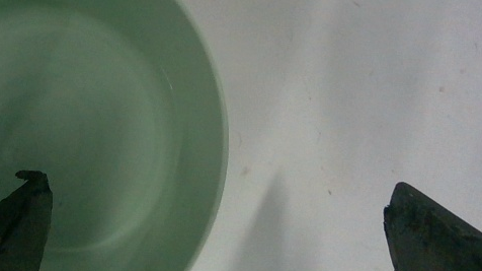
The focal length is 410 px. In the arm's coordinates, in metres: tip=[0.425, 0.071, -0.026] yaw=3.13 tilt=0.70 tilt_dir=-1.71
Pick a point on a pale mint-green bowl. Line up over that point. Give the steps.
Pale mint-green bowl: pixel (17, 44)
Where the gripper would land: (216, 188)
Offset right in the picture ~ -0.064 m
Offset up in the picture ~ 0.046 m
Picture right, in the arm's axes = (cos(yaw), sin(yaw)) = (cos(3.13), sin(3.13)) = (-1.000, 0.012)
Picture up, in the arm's axes = (-sin(yaw), cos(yaw)) = (-0.012, -1.000)
Move = offset right * picture right + offset up * picture up = -0.064 * (-1.000, 0.012) + 0.046 * (-0.012, -1.000) = (0.063, -0.047) m
Target = tip + move = (0.425, 0.071) + (0.063, -0.047) = (0.488, 0.024) m
Length of the move = sqrt(0.063**2 + (-0.047)**2) = 0.079 m
Lined up already (within 0.02 m)? 0.079 >= 0.02, so no
